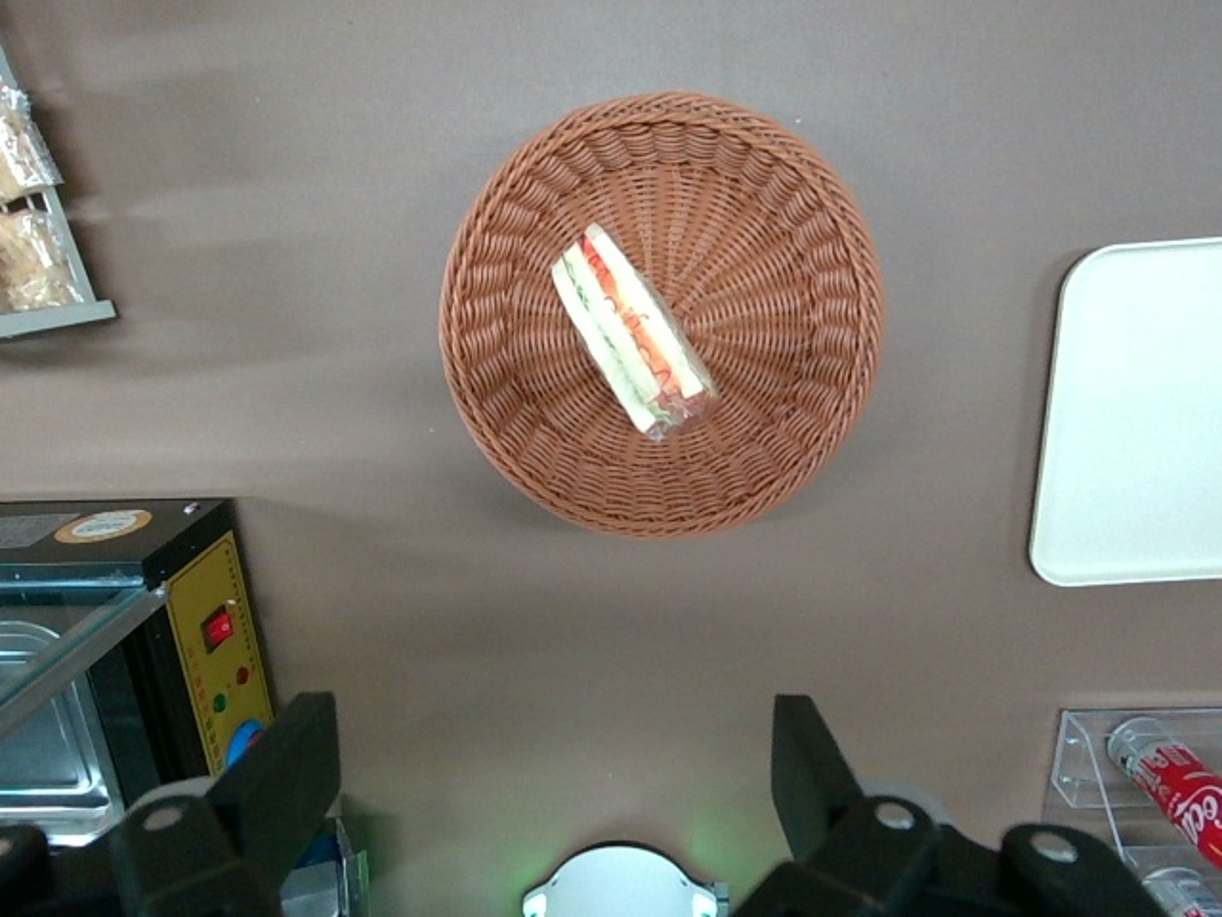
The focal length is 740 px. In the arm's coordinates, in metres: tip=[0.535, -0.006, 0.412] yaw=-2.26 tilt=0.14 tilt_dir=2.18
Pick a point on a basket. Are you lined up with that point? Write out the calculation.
Basket: at (728, 211)
Going straight down, the gripper lands at: (616, 374)
Error right in the picture ≈ 0.078 m
Error up in the picture ≈ 0.115 m
Picture right, in the arm's axes = (cos(yaw), sin(yaw)) = (cos(-2.26), sin(-2.26)) = (-0.636, -0.772)
Picture up, in the arm's axes = (-sin(yaw), cos(yaw)) = (0.772, -0.636)
Move = error right × picture right + error up × picture up = 0.078 × (-0.636, -0.772) + 0.115 × (0.772, -0.636) = (0.039, -0.133) m
Goal = tip + move = (0.535, -0.006) + (0.039, -0.133) = (0.574, -0.139) m
Length of the move = √(0.039² + (-0.133)²) = 0.139 m
Lined up (within 0.02 m)? 0.139 ≥ 0.02, so no
